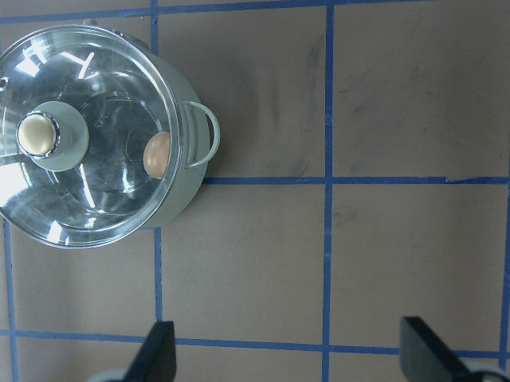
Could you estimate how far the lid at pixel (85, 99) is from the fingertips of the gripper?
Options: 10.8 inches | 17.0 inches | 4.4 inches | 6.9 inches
17.0 inches
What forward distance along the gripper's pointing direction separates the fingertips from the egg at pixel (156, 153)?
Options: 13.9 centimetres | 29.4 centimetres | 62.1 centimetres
29.4 centimetres
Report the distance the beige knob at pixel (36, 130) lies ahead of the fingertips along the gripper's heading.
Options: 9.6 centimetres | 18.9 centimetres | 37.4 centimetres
18.9 centimetres
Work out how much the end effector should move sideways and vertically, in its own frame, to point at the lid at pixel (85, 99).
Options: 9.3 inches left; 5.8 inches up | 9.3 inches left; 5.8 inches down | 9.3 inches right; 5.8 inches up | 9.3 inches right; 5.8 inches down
9.3 inches left; 5.8 inches up
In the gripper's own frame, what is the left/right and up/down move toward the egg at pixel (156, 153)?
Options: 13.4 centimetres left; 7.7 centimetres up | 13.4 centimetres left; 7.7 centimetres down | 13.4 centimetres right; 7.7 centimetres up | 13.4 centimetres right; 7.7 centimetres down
13.4 centimetres left; 7.7 centimetres up
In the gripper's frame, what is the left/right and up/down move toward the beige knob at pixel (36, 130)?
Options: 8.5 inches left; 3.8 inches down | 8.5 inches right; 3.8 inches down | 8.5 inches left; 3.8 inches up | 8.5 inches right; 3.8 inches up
8.5 inches left; 3.8 inches up
